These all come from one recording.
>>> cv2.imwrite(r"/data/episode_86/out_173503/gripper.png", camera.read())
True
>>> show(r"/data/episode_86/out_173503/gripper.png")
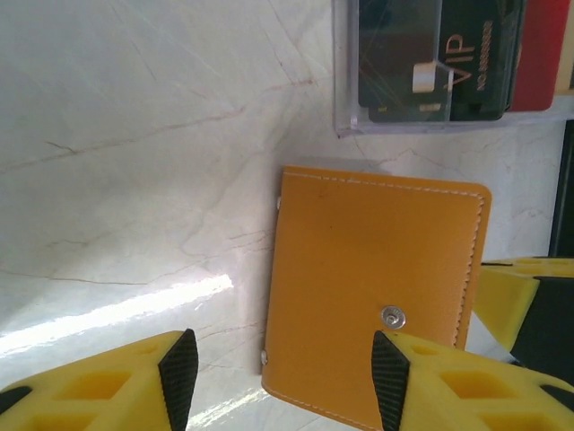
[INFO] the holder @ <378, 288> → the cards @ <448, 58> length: 9.6 centimeters
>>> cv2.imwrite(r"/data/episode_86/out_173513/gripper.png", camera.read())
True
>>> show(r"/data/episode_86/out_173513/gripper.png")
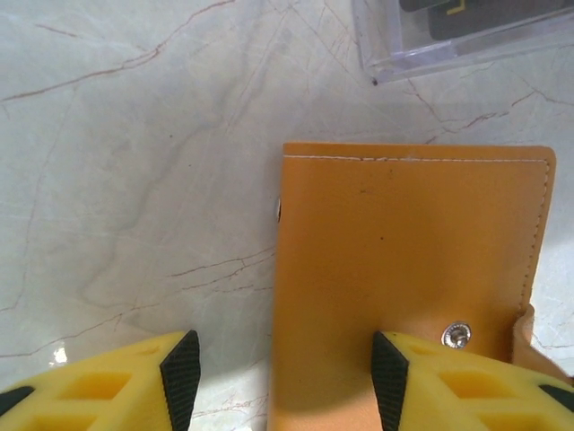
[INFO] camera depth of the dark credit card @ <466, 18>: 7.8 centimeters
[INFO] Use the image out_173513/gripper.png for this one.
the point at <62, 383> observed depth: 6.3 centimeters
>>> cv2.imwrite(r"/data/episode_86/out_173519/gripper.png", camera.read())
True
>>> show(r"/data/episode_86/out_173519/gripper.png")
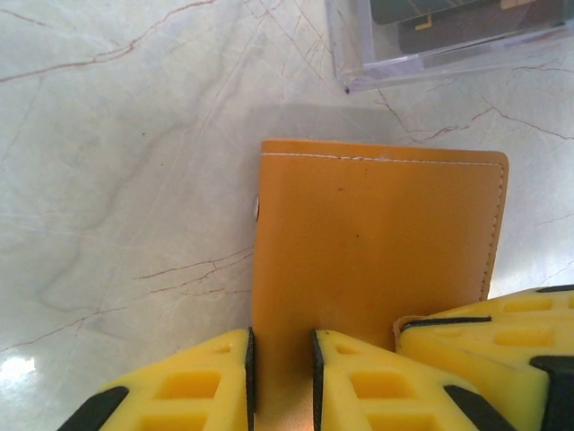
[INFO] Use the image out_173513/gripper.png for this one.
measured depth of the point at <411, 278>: 9.1 centimeters
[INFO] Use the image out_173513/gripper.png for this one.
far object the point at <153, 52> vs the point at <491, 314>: the point at <491, 314>
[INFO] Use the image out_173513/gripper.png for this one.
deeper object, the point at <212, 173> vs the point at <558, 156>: the point at <558, 156>
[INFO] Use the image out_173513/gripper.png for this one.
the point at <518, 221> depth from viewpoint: 9.5 centimeters
